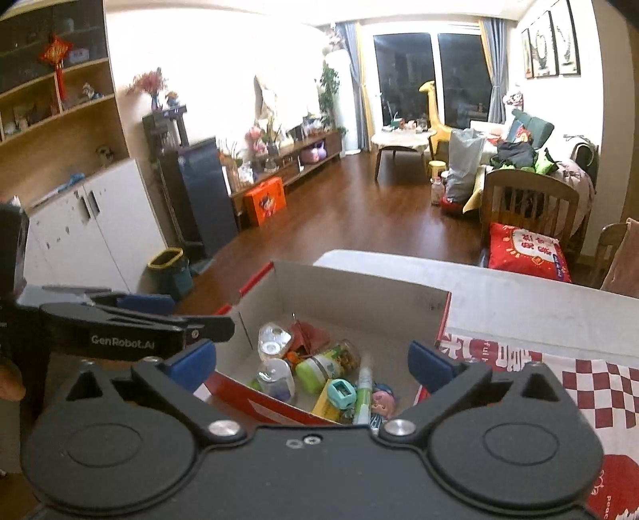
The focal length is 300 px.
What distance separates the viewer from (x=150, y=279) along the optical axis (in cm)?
185.4

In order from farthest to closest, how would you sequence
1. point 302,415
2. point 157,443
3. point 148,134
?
1. point 148,134
2. point 302,415
3. point 157,443

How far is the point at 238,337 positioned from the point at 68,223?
62.16 inches

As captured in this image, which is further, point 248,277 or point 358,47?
point 358,47

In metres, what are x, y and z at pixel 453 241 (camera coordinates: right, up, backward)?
(1.032, 0.238, -2.030)

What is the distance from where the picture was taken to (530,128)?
2213 millimetres

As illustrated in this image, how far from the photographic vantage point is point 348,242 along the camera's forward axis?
2224 mm

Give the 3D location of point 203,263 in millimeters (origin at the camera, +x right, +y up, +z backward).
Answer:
(-845, 79, -2188)

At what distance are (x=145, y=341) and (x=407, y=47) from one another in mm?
5086

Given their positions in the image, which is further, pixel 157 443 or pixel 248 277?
pixel 248 277

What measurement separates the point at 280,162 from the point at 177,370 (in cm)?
324.2

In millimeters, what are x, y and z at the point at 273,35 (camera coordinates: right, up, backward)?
(-497, 2947, -2801)

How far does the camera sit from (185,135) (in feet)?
7.030

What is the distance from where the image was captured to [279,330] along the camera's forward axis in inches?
16.96

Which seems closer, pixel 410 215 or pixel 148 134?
pixel 148 134

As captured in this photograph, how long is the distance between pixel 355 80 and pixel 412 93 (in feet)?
3.013

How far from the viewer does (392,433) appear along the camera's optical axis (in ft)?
0.180

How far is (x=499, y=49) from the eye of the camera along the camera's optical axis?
270.0cm

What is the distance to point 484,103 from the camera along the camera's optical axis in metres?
3.431

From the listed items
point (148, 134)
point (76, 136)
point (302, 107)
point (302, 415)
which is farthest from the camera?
point (302, 107)

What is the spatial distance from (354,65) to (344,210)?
290.9 cm

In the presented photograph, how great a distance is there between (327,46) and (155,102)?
10.661 feet

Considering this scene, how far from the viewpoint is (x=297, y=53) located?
10.693ft
